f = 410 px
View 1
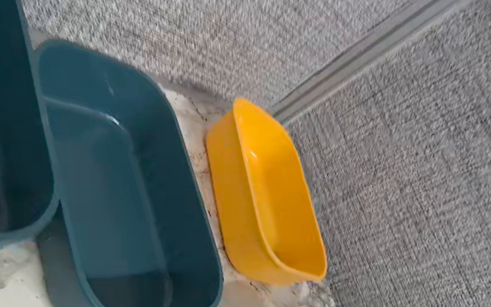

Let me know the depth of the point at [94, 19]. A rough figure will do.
Approx. 48 cm
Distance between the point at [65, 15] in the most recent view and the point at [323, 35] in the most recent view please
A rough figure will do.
Approx. 41 cm
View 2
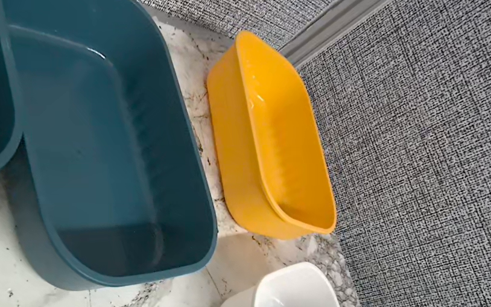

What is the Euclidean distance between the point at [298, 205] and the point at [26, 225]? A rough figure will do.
Approx. 38 cm
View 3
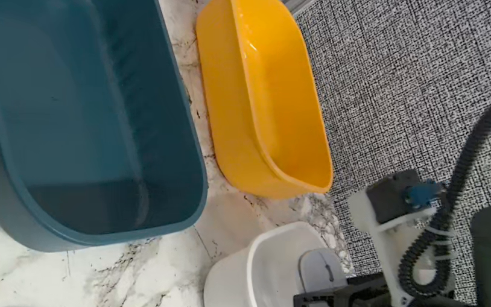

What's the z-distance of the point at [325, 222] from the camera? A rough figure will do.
Approx. 61 cm
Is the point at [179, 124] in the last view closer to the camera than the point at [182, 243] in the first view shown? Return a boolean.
True
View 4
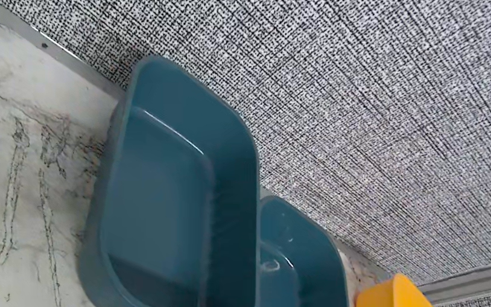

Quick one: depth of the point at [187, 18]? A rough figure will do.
Approx. 43 cm
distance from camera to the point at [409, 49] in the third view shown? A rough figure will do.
Approx. 69 cm
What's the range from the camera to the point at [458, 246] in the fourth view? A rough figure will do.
Approx. 75 cm
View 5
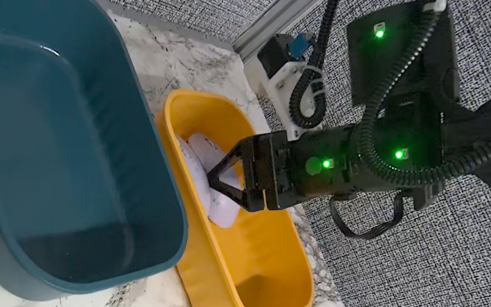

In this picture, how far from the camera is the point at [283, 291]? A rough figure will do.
Approx. 45 cm
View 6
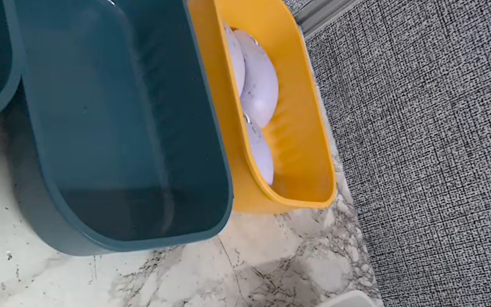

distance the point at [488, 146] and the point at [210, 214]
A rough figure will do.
Approx. 48 cm
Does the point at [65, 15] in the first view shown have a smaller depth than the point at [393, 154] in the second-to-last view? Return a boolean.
False
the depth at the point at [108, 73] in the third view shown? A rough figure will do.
Approx. 35 cm
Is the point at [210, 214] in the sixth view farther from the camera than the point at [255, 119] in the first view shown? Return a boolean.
False
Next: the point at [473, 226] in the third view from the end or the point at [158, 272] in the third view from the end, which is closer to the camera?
The point at [158, 272] in the third view from the end
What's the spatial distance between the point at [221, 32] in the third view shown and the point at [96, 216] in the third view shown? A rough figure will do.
Approx. 25 cm
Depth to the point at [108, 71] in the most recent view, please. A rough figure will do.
Approx. 35 cm
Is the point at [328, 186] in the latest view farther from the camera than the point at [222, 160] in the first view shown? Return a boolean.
False
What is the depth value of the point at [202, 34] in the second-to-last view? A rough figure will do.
Approx. 71 cm
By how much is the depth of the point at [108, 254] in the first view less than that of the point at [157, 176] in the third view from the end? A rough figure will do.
6 cm
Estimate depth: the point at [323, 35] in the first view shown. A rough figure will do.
Approx. 73 cm
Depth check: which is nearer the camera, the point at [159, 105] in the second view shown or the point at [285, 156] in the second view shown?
The point at [159, 105] in the second view shown
